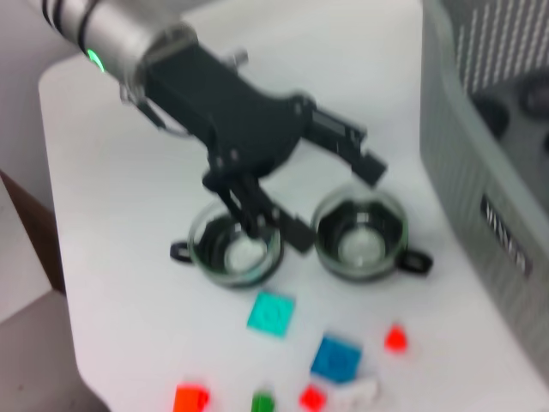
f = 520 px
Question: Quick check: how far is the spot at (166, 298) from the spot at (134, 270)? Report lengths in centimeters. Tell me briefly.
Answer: Close to 4 cm.

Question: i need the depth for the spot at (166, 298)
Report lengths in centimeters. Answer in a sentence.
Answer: The spot at (166, 298) sits about 45 cm away.

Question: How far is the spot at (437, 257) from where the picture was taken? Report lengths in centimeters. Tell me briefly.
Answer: 42 cm from the camera.

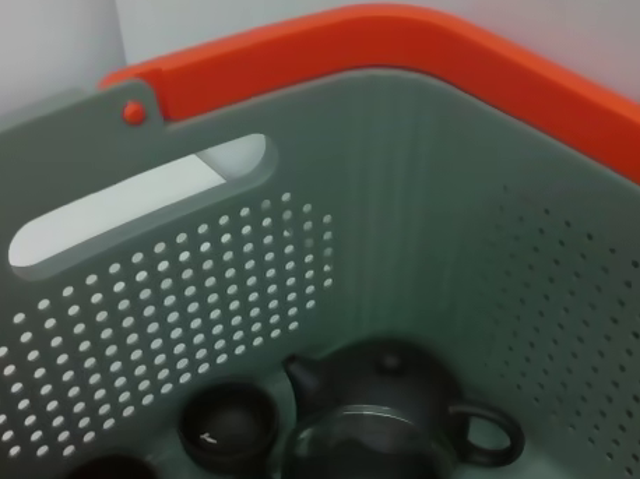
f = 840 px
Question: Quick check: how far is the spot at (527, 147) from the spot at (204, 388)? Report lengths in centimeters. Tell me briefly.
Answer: Close to 19 cm.

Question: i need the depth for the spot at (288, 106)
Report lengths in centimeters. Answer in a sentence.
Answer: The spot at (288, 106) sits about 34 cm away.

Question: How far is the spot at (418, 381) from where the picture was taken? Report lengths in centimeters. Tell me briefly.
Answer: 36 cm from the camera.

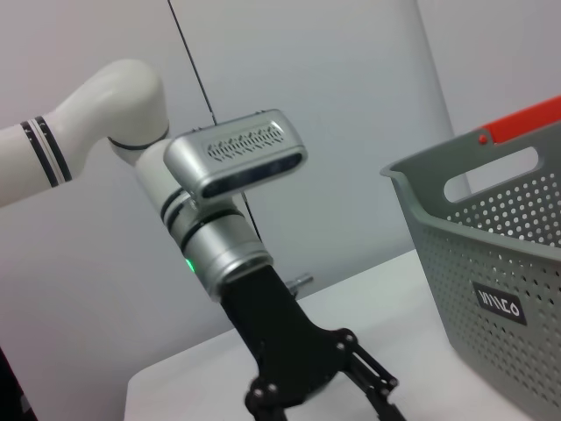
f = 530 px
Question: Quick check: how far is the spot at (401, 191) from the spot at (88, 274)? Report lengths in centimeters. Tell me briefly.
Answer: Close to 52 cm.

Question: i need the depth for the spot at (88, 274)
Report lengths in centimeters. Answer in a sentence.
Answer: The spot at (88, 274) sits about 78 cm away.

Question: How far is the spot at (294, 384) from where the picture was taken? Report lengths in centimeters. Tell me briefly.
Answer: 36 cm from the camera.

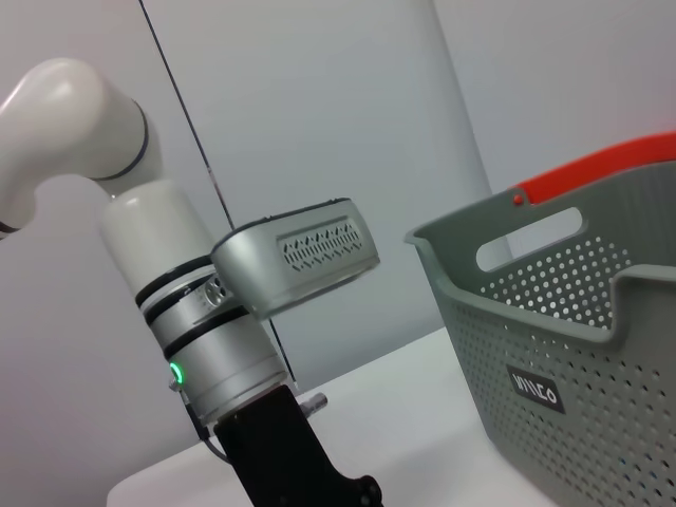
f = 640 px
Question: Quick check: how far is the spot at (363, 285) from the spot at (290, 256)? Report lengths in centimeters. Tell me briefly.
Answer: Close to 51 cm.

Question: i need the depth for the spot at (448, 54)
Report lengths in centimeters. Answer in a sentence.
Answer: The spot at (448, 54) sits about 84 cm away.

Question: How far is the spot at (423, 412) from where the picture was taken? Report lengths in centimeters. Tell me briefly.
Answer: 64 cm from the camera.

